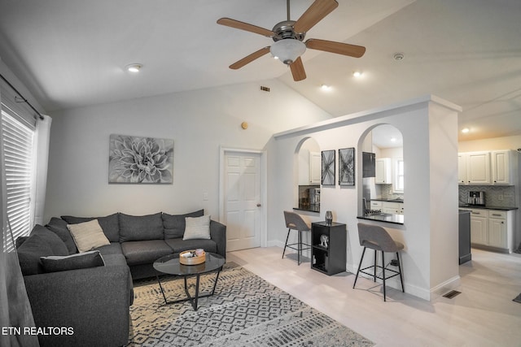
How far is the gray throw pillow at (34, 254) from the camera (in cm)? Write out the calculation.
Opposite edges: (34, 235), (34, 274)
Real size ≈ 30.9 cm
Size in pixels = 274 − 235 = 39 px
Focal length ≈ 270 px
Distance = focal length × real size / size in pixels = 270 × 30.9 / 39 = 213.9 cm
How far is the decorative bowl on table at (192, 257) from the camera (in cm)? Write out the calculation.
Opposite edges: (179, 259), (205, 255)
Real size ≈ 30.3 cm
Size in pixels = √((205 − 179)² + (259 − 255)²) = 26 px
Distance = focal length × real size / size in pixels = 270 × 30.3 / 26 = 314.7 cm
